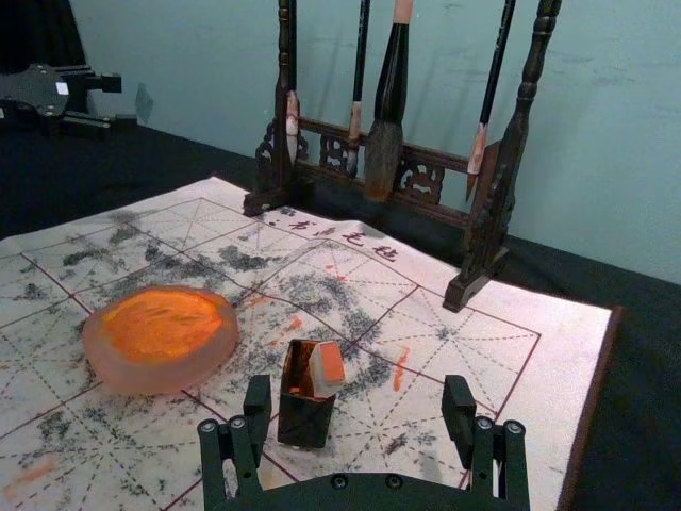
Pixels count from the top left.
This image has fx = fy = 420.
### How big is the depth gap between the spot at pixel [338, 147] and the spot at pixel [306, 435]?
21.6cm.

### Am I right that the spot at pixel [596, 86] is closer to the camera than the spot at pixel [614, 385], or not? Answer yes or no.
No

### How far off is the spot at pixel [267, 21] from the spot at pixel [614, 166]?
~45.6cm

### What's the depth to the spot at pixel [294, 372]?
The depth is 22.8cm.

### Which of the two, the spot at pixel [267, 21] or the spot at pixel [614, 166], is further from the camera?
The spot at pixel [267, 21] is more distant.

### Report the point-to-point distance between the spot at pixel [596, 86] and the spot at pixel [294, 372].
That's roughly 36.1cm.

